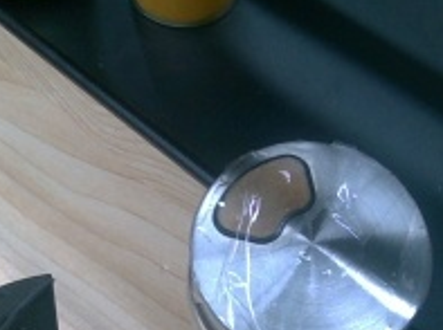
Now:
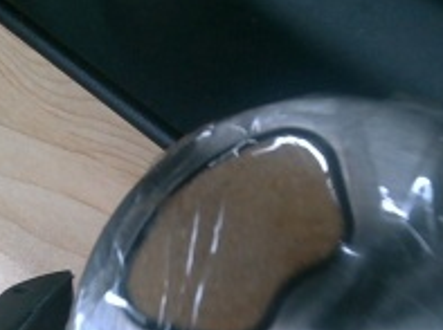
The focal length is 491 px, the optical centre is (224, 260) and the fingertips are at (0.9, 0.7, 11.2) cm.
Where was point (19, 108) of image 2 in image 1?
[86, 146]
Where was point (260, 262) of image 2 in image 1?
[274, 209]
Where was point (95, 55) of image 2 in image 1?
[147, 107]
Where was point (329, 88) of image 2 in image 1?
[308, 136]
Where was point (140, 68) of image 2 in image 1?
[180, 116]
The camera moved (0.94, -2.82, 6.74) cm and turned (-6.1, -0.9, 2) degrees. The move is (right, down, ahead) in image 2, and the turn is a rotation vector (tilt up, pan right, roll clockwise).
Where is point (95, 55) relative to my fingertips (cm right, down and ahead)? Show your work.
Match in image 1: (147, 107)
Lens distortion: small
Without the rotation = (147, 107) rotated by (6.1, 0.9, -2) degrees = (146, 51)
Parallax in x = 146 - 95 = 51 px
Pixels from centre = 146 - 224 = -78 px
Depth = (focal length · move right - pixels from centre · move ahead) / parallax = (491 · 0.94 - (-78) · 6.74) / 51 = (461.54 - (-525.72)) / 51 = 987.26 / 51 = 19.4 cm
Right of the camera = (x - centre x) · depth / focal length = (95 - 224) · 19.4 / 491 = -5.1 cm
Down from the camera = (y - centre y) · depth / focal length = (55 - 260) · 19.4 / 491 = -8.1 cm
Offset = (right, down, depth) - fingertips = (-5.1, -8.1, 19.4) - (0.9, 0.7, 11.2) = (-6.0, -8.8, 8.2) cm
Would the fingertips close on that exact spot? no
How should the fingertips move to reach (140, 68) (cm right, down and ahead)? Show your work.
Match in image 1: (180, 116)
Lens distortion: small
Without the rotation = (180, 116) rotated by (6.1, 0.9, -2) degrees = (180, 59)
Parallax in x = 180 - 140 = 40 px
Pixels from centre = 180 - 224 = -44 px
Depth = (focal length · move right - pixels from centre · move ahead) / parallax = (491 · 0.94 - (-44) · 6.74) / 40 = (461.54 - (-296.56)) / 40 = 758.1 / 40 = 19.0 cm
Right of the camera = (x - centre x) · depth / focal length = (140 - 224) · 19.0 / 491 = -3.3 cm
Down from the camera = (y - centre y) · depth / focal length = (68 - 260) · 19.0 / 491 = -7.4 cm
Offset = (right, down, depth) - fingertips = (-3.3, -7.4, 19.0) - (0.9, 0.7, 11.2) = (-4.2, -8.1, 7.8) cm
Would the fingertips close on that exact spot? no
